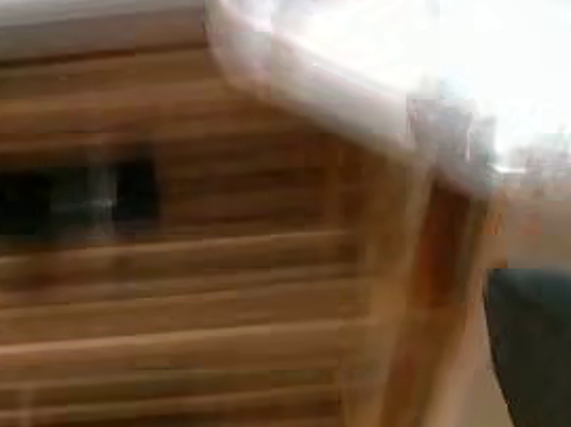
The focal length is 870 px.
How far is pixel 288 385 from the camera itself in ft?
2.744

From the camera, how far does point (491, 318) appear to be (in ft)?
0.353

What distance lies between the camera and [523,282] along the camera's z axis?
100 millimetres

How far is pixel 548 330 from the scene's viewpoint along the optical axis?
0.093 m

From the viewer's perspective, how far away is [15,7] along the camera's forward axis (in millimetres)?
401
